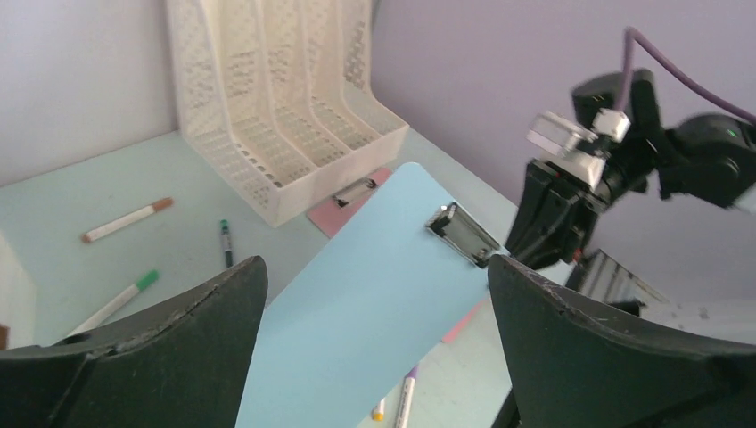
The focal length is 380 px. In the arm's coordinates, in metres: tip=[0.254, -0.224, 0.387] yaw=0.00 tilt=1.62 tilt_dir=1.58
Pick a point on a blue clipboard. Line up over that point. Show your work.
Blue clipboard: pixel (387, 289)
Where the gripper would land: below the image
Offset right in the image ≈ 0.047 m
Offset up in the image ≈ 0.074 m
Image right, in the arm's axes = (cos(yaw), sin(yaw)) = (cos(0.00), sin(0.00)) = (1.000, 0.000)
Image up, in the arm's axes = (-sin(yaw), cos(yaw)) = (0.000, 1.000)
Move = offset right × image right + offset up × image up = 0.047 × (1.000, 0.000) + 0.074 × (0.000, 1.000) = (0.047, 0.074) m
Goal = tip + move = (0.254, -0.224) + (0.047, 0.074) = (0.301, -0.150) m
Length of the move = √(0.047² + 0.074²) = 0.088 m
Lined up before the move (within 0.02 m)? 0.088 ≥ 0.02, so no
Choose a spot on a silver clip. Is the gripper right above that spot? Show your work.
Silver clip: pixel (449, 225)
Where the gripper would land: below the image
Offset right in the image ≈ 0.081 m
Offset up in the image ≈ 0.105 m
Image right, in the arm's axes = (cos(yaw), sin(yaw)) = (cos(0.00), sin(0.00)) = (1.000, 0.000)
Image up, in the arm's axes = (-sin(yaw), cos(yaw)) = (0.000, 1.000)
Move = offset right × image right + offset up × image up = 0.081 × (1.000, 0.000) + 0.105 × (0.000, 1.000) = (0.081, 0.105) m
Goal = tip + move = (0.254, -0.224) + (0.081, 0.105) = (0.335, -0.119) m
Length of the move = √(0.081² + 0.105²) = 0.133 m
Lined up (within 0.02 m)? 0.133 ≥ 0.02, so no
